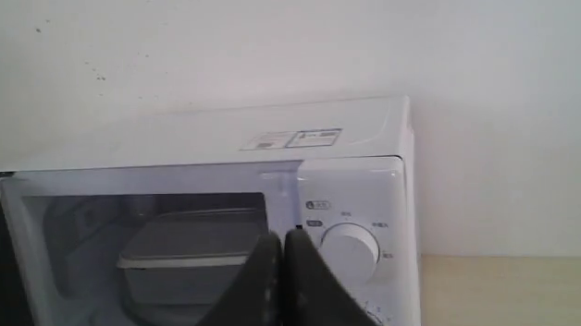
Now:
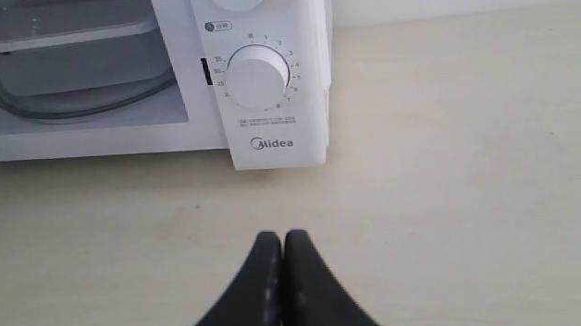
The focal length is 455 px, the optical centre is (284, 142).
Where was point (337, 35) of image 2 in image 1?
[422, 263]
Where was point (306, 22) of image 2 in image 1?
[403, 295]
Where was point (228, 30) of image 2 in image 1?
hidden
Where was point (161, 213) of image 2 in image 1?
out of view
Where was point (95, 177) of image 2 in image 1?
out of view
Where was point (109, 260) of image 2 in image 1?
out of view
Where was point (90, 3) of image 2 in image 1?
[211, 225]
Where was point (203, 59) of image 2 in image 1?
hidden
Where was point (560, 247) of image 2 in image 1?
out of view
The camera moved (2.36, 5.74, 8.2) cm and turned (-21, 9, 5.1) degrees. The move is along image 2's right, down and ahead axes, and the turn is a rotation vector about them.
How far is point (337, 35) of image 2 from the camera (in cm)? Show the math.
Match in image 1: (422, 263)
Lens distortion: small
Without the rotation = (422, 263) rotated by (21, -9, -5.1) degrees = (346, 83)
Shift in y = 83 - 35 = 48 px
Pixels from centre = 83 - 142 = -59 px
Depth = (focal length * move down - pixels from centre * move ahead) / shift = (455 * 5.74 - (-59) * 8.2) / 48 = (2611.7 - (-483.8)) / 48 = 3095.5 / 48 = 64.5 cm
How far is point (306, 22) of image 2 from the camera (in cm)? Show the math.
Match in image 1: (403, 295)
Lens distortion: small
Without the rotation = (403, 295) rotated by (21, -9, -5.1) degrees = (330, 114)
Shift in y = 114 - 22 = 92 px
Pixels from centre = 114 - 142 = -28 px
Depth = (focal length * move down - pixels from centre * move ahead) / shift = (455 * 5.74 - (-28) * 8.2) / 92 = (2611.7 - (-229.6)) / 92 = 2841.3 / 92 = 30.9 cm
